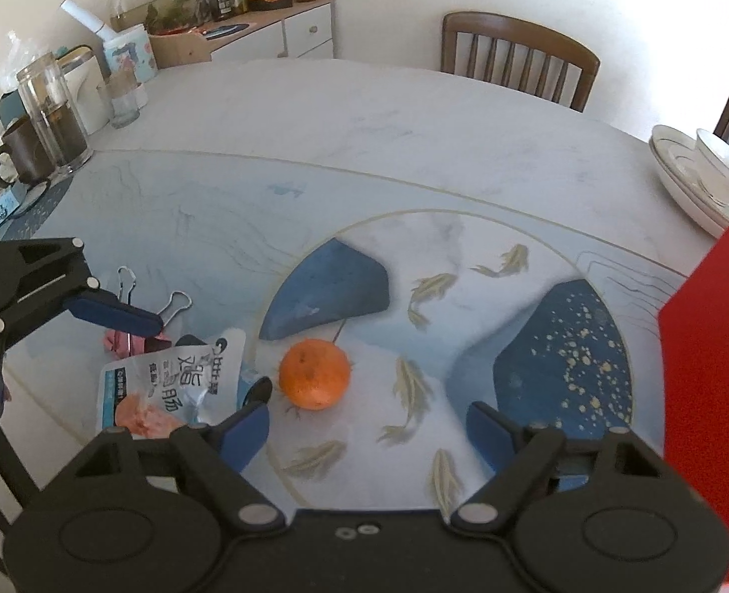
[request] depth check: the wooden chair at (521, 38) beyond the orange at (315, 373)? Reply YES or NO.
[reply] YES
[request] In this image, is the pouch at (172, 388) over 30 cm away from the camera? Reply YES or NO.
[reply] NO
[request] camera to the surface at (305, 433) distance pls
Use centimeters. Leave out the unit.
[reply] 18.6
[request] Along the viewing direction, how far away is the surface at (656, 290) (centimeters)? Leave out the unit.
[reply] 24.2
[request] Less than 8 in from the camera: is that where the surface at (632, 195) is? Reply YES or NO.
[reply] NO
